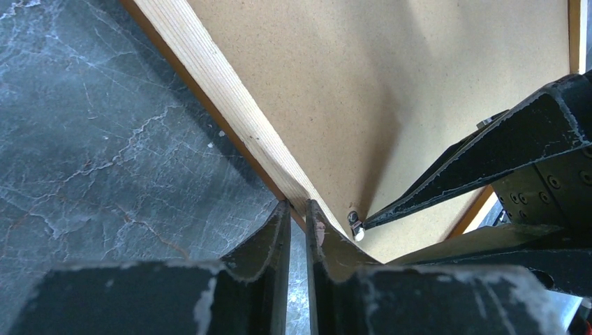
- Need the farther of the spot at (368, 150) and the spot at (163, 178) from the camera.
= spot at (368, 150)
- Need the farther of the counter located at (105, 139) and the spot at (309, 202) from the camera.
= spot at (309, 202)
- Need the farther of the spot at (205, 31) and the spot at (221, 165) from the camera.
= spot at (221, 165)
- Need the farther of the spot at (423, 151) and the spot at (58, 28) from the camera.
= spot at (423, 151)
